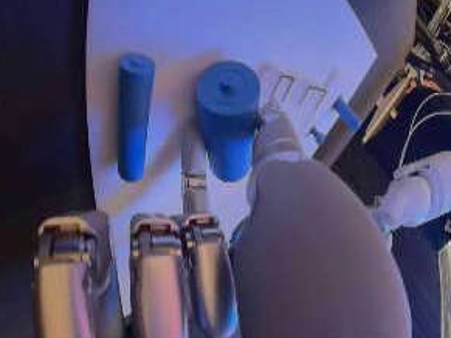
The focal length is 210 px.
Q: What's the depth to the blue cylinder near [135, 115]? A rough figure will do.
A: around 8 cm
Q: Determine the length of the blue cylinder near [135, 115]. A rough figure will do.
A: around 5 cm
